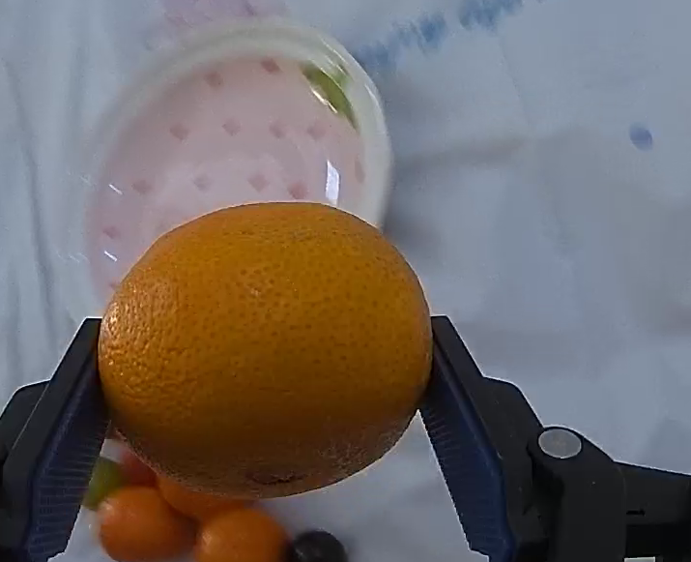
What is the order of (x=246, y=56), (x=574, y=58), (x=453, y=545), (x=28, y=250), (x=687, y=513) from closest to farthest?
(x=687, y=513) < (x=453, y=545) < (x=574, y=58) < (x=246, y=56) < (x=28, y=250)

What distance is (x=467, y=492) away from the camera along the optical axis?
0.285 ft

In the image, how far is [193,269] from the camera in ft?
0.304

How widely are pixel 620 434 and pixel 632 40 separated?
0.543 feet

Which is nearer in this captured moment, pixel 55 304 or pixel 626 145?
pixel 626 145

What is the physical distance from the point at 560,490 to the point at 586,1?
0.811 ft

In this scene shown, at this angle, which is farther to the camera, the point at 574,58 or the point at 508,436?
the point at 574,58

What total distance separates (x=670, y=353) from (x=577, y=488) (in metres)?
0.151

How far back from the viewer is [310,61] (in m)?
0.296

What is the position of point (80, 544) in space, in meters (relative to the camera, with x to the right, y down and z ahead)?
(-0.130, 0.143, 0.268)

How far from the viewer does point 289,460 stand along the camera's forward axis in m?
0.093

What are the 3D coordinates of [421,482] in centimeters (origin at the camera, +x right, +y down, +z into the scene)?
(3.1, 7.8, 22.1)

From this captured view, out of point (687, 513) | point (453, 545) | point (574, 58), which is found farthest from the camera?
point (574, 58)

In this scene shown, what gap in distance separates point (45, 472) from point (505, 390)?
71mm

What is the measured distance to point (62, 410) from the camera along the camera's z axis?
85 mm

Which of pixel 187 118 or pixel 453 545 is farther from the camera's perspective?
pixel 187 118

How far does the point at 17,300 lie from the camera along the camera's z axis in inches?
13.10

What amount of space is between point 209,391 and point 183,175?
0.262 metres

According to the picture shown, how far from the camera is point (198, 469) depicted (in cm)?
9.5

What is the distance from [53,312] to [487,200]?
0.249m

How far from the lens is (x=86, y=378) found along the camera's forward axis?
3.68 inches

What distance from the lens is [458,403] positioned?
0.092m

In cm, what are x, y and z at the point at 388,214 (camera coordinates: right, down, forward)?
(1.9, -2.9, 26.4)
